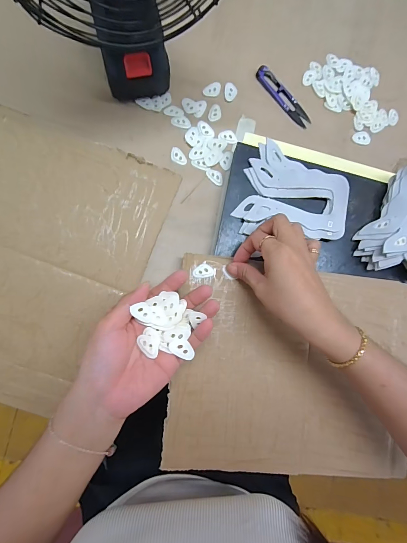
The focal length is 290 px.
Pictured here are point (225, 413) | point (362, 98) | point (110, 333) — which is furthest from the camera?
point (362, 98)

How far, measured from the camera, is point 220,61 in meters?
0.398

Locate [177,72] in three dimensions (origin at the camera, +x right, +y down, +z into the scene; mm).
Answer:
(-34, -264, 387)

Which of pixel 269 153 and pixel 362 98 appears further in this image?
pixel 362 98

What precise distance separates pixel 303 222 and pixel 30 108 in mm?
369

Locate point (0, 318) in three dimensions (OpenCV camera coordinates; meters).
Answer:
(-0.232, 0.053, 0.333)

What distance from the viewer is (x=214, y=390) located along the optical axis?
1.110 feet

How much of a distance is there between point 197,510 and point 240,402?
11.1 centimetres

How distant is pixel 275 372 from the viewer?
35.0 cm

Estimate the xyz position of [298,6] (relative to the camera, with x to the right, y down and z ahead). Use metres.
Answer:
(0.138, -0.384, 0.423)

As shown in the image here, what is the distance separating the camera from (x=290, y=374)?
1.154 feet

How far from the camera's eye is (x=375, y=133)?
41.5 cm

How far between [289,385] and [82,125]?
1.352ft

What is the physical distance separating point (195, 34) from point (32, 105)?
0.235 m

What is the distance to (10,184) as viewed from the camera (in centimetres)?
35.1

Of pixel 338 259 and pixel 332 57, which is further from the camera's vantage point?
pixel 332 57

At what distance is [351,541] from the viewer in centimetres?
105.6

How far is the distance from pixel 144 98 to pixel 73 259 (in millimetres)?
228

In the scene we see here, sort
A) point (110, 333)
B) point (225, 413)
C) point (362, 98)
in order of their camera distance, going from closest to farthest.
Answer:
1. point (110, 333)
2. point (225, 413)
3. point (362, 98)

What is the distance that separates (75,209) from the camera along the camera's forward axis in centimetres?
35.8

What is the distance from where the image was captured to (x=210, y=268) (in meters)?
0.350

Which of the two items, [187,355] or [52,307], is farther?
[52,307]

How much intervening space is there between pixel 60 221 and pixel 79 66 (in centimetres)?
20.4
